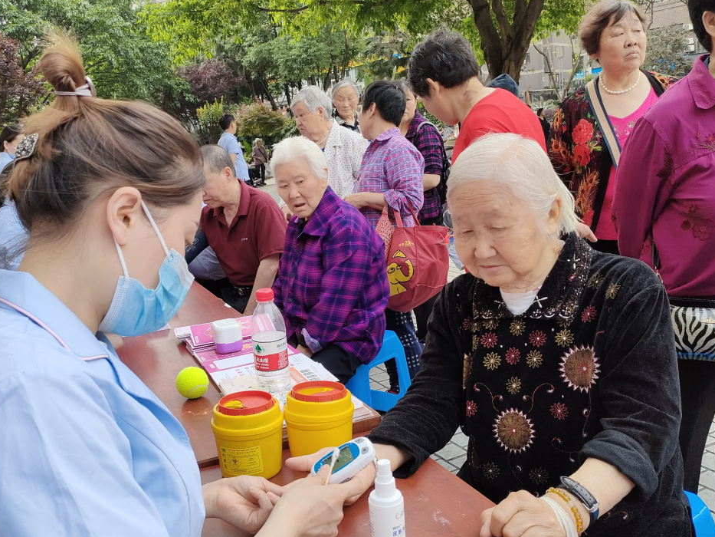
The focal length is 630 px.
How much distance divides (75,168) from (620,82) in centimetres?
263

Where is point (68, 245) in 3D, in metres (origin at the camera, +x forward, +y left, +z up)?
(1.02, 0.48, 0.04)

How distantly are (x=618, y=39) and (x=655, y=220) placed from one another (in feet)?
3.37

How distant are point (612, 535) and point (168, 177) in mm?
1289

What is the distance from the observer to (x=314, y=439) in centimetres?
159

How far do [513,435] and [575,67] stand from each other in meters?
23.0

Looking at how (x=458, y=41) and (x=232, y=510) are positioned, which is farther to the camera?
(x=458, y=41)

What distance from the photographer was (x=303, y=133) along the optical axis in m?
5.05

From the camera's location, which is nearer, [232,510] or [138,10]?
[232,510]

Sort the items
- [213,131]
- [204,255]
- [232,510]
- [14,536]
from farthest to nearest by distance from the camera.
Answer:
[213,131] → [204,255] → [232,510] → [14,536]

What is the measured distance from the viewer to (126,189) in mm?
1035

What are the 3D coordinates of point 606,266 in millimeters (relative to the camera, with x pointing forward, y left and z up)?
(1612, -613, 3)

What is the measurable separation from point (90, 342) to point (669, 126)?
78.6 inches

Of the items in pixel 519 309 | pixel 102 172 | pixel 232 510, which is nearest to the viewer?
pixel 102 172

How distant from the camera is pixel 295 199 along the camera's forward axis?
309 centimetres

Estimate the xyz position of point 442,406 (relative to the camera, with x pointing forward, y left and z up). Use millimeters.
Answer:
(1776, -236, -387)

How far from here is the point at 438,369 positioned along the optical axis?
5.97ft

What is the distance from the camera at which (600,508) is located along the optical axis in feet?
4.40

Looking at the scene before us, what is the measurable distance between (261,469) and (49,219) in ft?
2.70

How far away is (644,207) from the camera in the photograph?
2311mm

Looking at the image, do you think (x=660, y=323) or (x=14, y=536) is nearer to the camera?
(x=14, y=536)

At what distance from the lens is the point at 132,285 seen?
1.09 meters

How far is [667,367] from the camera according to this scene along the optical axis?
1.50 metres
